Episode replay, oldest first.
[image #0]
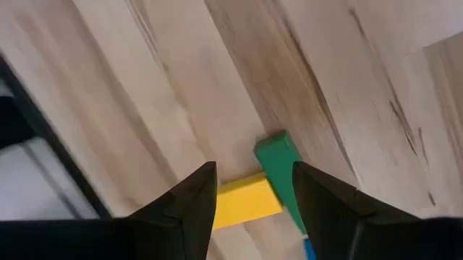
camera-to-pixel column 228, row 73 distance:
15.7 cm
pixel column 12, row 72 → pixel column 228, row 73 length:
19.9 cm
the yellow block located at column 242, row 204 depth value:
17.6 cm
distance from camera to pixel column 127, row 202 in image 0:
22.7 cm
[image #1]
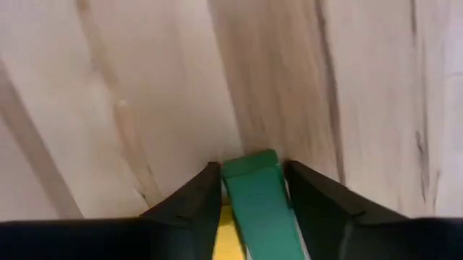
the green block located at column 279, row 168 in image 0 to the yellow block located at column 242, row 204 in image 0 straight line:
4.3 cm
